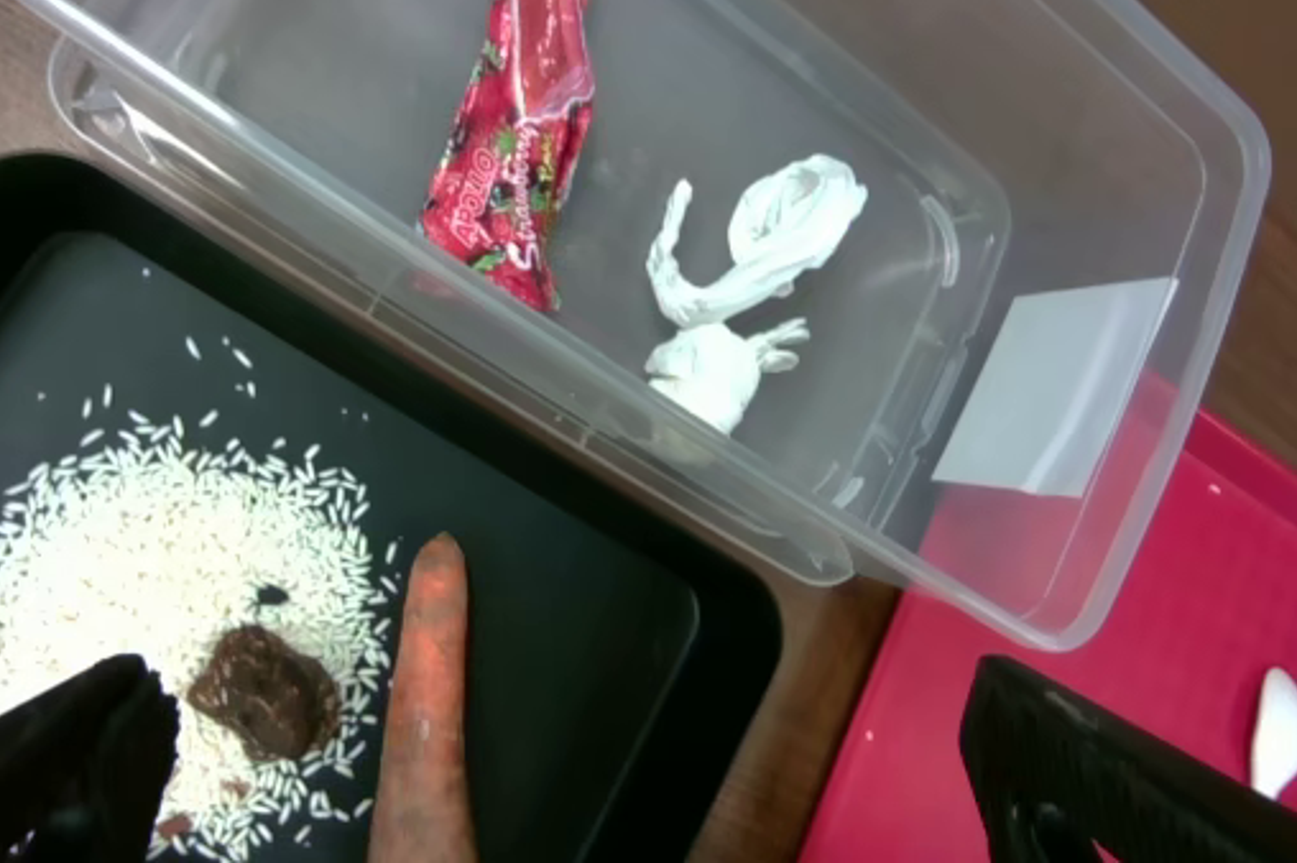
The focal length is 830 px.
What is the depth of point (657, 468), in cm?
29.0
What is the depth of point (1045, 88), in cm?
28.0
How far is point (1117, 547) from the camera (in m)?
0.228
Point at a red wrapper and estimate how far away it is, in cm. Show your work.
Location: (501, 182)
Edges: (460, 107), (586, 130)
Span in the image = sqrt((586 - 460)**2 + (130 - 107)**2) = 128 px
Actual span ~ 4.2 cm
Depth = focal length * actual span / span in the image = 830 * 4.2 / 128 = 27.2 cm
